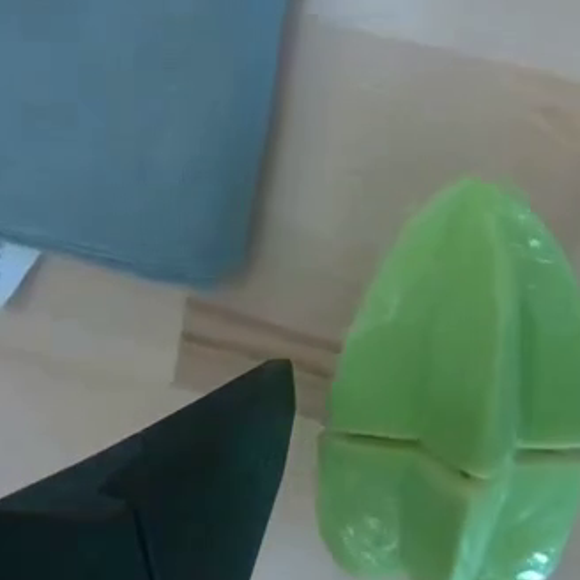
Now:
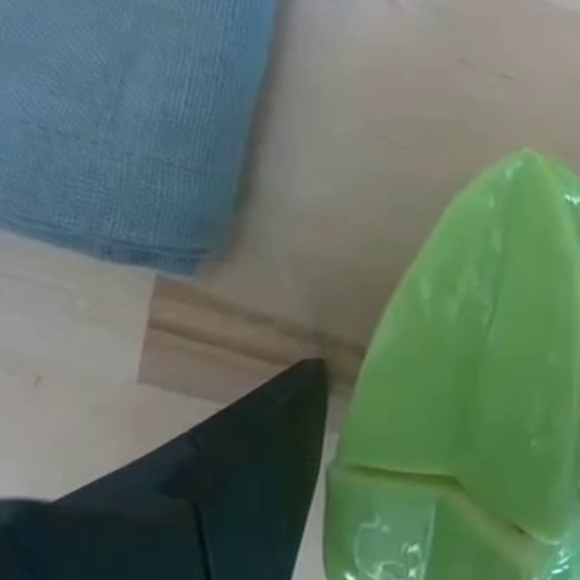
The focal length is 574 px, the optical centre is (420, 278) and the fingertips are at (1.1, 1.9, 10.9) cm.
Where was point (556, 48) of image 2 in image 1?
[501, 96]
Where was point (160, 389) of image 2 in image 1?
[190, 390]
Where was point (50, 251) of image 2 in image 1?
[105, 275]
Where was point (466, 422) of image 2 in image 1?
[427, 393]
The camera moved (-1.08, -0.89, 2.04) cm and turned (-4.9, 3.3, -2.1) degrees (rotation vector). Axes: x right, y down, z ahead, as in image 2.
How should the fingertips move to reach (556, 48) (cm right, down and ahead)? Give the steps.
Same point in image 1: (501, 96)
Lens distortion: small
Without the rotation = (501, 96) rotated by (4.9, -3.3, 2.1) degrees = (477, 44)
Disparity in x = 477 - 556 = -79 px
Pixels from centre = 477 - 420 = 57 px
Depth = (focal length * move right - pixels from centre * move ahead) / disparity = (574 * (-1.08) - 57 * 2.04) / (-79) = (-619.92 - 116.28) / (-79) = -736.2 / (-79) = 9.3 cm
Right of the camera = (x - centre x) * depth / focal length = (556 - 420) * 9.3 / 574 = 2.2 cm
Down from the camera = (y - centre y) * depth / focal length = (48 - 278) * 9.3 / 574 = -3.7 cm
From the fingertips = (right, down, depth) - fingertips = (2.2, -3.7, 9.3) - (1.1, 1.9, 10.9) = (1.1, -5.6, -1.6) cm
Would closing now pinch that exact spot? no
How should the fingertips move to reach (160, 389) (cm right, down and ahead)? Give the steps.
Same point in image 1: (190, 390)
Lens distortion: small
Without the rotation = (190, 390) rotated by (4.9, -3.3, 2.1) degrees = (151, 333)
Disparity in y = 333 - 389 = -56 px
Pixels from centre = 333 - 278 = 55 px
Depth = (focal length * move down - pixels from centre * move ahead) / disparity = (574 * (-0.89) - 55 * 2.04) / (-56) = (-510.86 - 112.2) / (-56) = -623.06 / (-56) = 11.1 cm
Right of the camera = (x - centre x) * depth / focal length = (160 - 420) * 11.1 / 574 = -5.0 cm
Down from the camera = (y - centre y) * depth / focal length = (389 - 278) * 11.1 / 574 = 2.1 cm
From the fingertips = (right, down, depth) - fingertips = (-5.0, 2.1, 11.1) - (1.1, 1.9, 10.9) = (-6.1, 0.2, 0.2) cm
Would closing now pinch that exact spot? no
